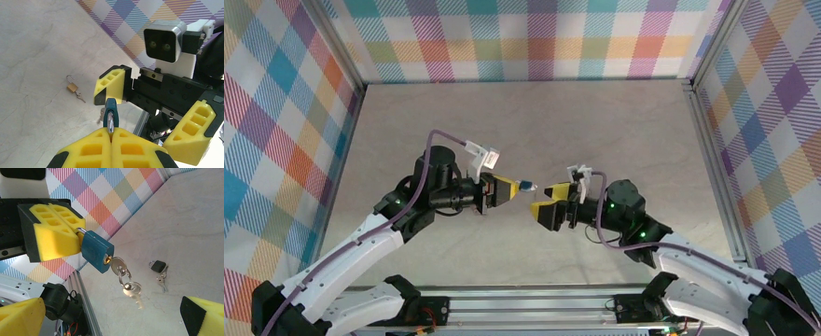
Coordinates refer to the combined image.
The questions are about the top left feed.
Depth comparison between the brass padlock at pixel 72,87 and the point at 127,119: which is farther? the point at 127,119
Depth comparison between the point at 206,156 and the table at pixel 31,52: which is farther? the point at 206,156
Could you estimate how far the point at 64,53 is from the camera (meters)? 0.446 meters
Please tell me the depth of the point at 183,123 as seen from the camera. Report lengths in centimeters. 12.0 centimeters
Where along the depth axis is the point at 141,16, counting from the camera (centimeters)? 64.5 centimeters
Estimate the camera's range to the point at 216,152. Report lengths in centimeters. 68.0 centimeters
